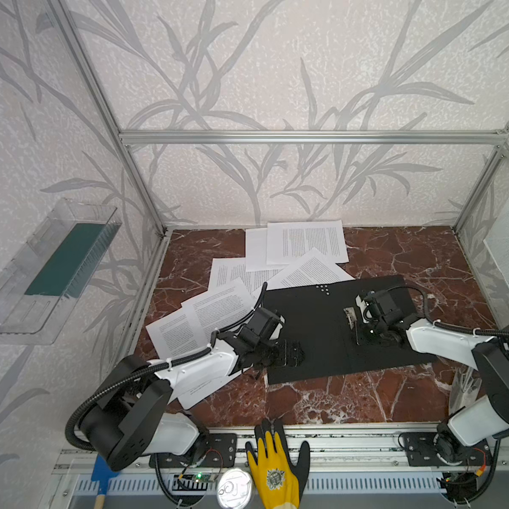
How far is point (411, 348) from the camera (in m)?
0.665
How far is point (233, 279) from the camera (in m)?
1.085
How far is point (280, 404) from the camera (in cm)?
83.0
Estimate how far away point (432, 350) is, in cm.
61.8
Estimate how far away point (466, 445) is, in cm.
62.9
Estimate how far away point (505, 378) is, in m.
0.459
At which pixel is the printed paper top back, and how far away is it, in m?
(287, 242), 1.191 m
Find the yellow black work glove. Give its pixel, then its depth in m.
(269, 446), 0.739 m
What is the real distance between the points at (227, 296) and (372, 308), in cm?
49.4
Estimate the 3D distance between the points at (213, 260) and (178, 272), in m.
0.128
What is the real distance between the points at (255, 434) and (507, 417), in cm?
54.6
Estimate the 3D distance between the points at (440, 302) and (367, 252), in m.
0.305
